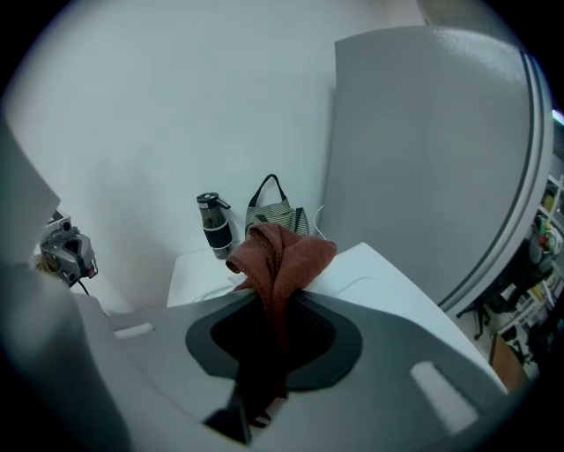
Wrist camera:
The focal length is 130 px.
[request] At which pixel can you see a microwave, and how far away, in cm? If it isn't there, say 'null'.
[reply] null
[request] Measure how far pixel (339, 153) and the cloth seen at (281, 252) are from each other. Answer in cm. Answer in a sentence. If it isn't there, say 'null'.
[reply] That's roughly 39.8 centimeters.
